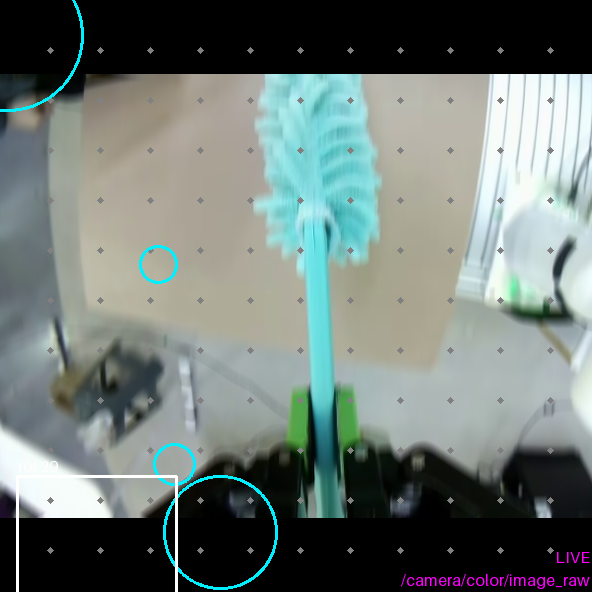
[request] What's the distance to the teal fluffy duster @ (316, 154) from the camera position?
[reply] Roughly 5.8 in
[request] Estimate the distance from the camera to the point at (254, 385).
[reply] Roughly 66.1 in
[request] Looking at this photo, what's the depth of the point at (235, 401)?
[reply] Roughly 68.3 in
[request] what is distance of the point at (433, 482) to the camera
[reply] Roughly 3.4 in
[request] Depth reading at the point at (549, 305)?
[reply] Roughly 19.5 in
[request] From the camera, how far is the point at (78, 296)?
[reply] Roughly 68.9 in
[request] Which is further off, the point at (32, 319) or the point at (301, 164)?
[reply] The point at (32, 319)
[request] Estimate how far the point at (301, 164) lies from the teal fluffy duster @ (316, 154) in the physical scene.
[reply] Roughly 0.3 in
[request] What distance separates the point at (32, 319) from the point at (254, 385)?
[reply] Roughly 62.2 in
